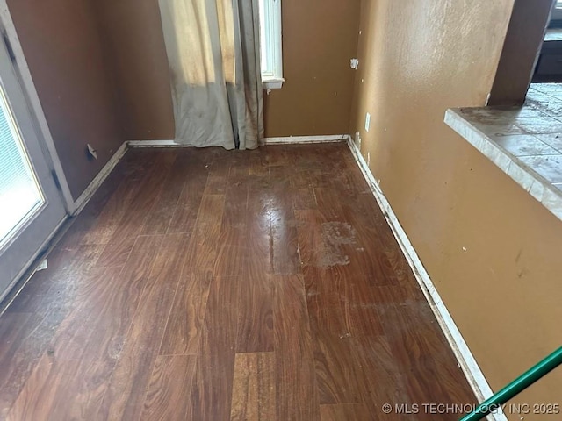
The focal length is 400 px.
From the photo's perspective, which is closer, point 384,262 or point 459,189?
point 459,189

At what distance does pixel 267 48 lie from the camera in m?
3.17

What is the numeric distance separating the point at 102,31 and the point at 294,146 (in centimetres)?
173

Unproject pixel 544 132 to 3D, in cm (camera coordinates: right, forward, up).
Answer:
(75, 114, 22)

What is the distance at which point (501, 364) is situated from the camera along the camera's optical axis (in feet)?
4.27

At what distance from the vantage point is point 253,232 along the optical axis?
2.32 metres

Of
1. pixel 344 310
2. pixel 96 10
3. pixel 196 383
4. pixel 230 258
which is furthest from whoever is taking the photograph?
pixel 96 10

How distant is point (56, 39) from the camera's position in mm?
2428

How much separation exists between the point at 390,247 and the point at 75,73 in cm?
230

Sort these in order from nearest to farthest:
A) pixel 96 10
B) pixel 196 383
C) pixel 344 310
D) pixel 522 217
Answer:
pixel 522 217
pixel 196 383
pixel 344 310
pixel 96 10

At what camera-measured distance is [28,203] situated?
2.16 metres

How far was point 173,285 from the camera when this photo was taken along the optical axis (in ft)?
6.40

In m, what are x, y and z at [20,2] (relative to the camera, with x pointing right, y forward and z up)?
(-1.37, 2.10, 1.09)

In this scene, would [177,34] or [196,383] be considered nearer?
[196,383]

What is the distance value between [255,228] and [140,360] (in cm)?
100

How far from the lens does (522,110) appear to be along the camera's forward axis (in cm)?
129

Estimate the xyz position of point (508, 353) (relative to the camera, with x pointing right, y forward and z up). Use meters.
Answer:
(0.72, 1.26, -0.45)

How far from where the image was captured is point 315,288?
1910 mm

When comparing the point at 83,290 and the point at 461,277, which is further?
the point at 83,290

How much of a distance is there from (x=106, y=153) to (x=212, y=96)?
3.06ft

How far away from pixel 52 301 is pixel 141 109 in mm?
1939

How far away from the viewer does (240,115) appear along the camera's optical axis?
325 cm

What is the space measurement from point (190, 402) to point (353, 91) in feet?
8.74
